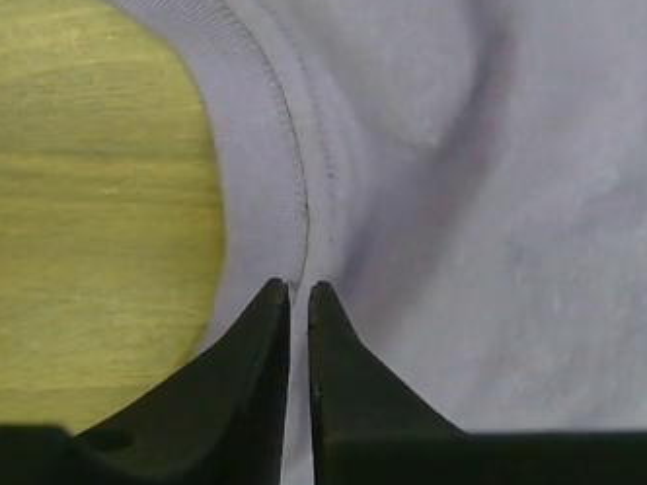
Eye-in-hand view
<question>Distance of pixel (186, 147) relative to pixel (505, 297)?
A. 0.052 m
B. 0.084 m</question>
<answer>B</answer>
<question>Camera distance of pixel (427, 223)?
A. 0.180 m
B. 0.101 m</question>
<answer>A</answer>
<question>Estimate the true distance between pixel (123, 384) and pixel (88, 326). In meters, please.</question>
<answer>0.017 m</answer>
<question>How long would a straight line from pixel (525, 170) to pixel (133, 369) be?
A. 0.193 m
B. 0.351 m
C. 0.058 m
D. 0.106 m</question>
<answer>D</answer>
